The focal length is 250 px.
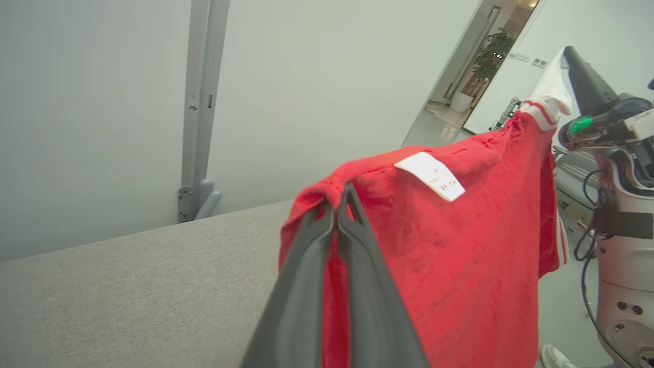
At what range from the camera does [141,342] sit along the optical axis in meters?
0.272

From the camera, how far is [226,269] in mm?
378

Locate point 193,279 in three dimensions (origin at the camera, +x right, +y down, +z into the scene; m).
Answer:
(-0.186, 0.142, 0.350)

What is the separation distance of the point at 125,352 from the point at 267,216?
28.4cm

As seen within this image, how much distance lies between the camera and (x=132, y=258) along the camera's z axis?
348mm

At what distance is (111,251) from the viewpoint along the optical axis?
13.67 inches

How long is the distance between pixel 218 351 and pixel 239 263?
0.125 metres

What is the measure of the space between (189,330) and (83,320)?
0.117 metres

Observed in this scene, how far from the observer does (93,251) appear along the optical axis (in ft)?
1.108

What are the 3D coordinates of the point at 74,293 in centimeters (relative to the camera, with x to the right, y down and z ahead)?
(-30.4, 13.7, 28.8)

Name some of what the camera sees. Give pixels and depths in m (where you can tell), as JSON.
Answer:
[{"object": "white sleeve", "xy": [549, 89]}, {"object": "red cloth", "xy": [460, 245]}, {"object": "metal post", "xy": [199, 102]}, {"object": "shoe", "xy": [554, 358]}, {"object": "grey fabric-covered table", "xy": [127, 291], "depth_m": 0.310}]

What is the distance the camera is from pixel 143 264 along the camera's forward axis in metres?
0.345

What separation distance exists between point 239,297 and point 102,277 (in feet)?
0.582

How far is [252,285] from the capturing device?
0.369 m

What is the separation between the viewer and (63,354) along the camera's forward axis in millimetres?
237
